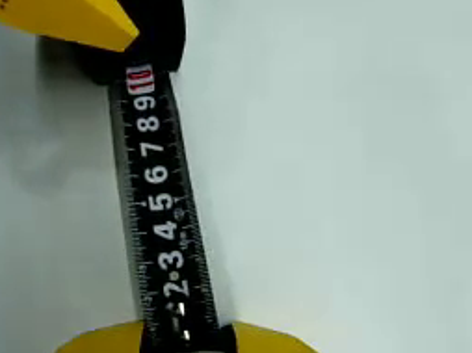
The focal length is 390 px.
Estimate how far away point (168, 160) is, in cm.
12.8
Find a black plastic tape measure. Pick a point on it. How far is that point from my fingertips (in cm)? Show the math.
Where the fingertips would meet: at (200, 307), depth ≈ 12.5 cm
Black plastic tape measure: at (170, 268), depth ≈ 11.4 cm
Forward = object depth − fingertip depth = 11.4 − 12.5 = -1.1 cm
Right of the fingertips ≈ -1.0 cm
Down from the fingertips ≈ -1.9 cm
Total distance = √(forward² + right² + down²) = √((-1.1)² + (-1.0)² + (-1.9)²) = 2.4 cm
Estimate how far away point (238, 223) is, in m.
0.14
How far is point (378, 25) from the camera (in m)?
0.17
